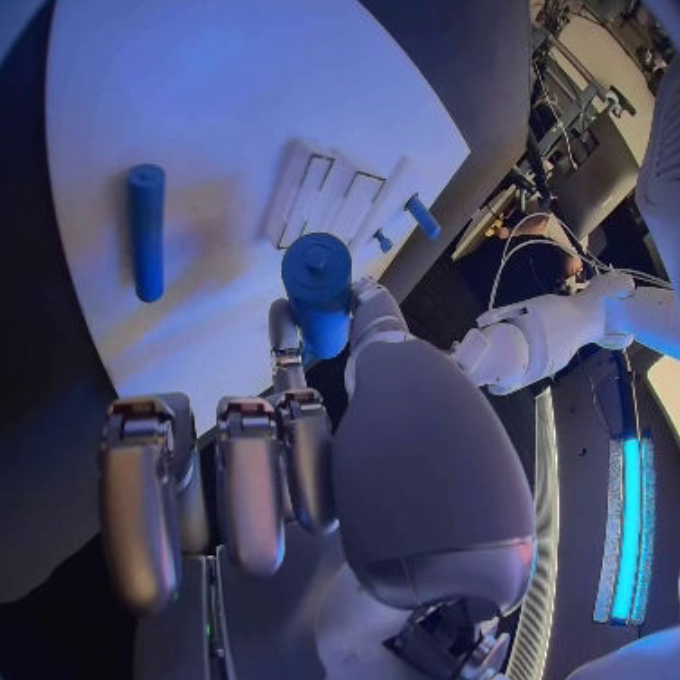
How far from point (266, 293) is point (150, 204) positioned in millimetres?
130

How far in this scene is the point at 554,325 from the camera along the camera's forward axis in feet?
0.996

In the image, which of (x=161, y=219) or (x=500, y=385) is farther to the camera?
(x=500, y=385)

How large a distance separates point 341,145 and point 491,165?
0.425m

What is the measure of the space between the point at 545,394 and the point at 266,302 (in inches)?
137.46

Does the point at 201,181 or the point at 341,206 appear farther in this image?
the point at 341,206

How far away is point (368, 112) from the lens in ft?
0.417

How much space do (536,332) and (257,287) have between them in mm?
387

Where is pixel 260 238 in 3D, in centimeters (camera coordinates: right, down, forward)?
(-5.1, -5.3, 14.8)

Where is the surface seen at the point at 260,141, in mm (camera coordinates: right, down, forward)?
(-37, -76, 99)

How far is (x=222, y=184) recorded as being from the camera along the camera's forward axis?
0.332 feet

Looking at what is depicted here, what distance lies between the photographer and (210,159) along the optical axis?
87mm

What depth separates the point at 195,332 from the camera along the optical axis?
160 mm

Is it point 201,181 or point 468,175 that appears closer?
point 201,181

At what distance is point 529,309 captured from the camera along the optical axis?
1.042 feet

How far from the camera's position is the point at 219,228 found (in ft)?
0.386

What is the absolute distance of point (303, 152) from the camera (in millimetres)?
113
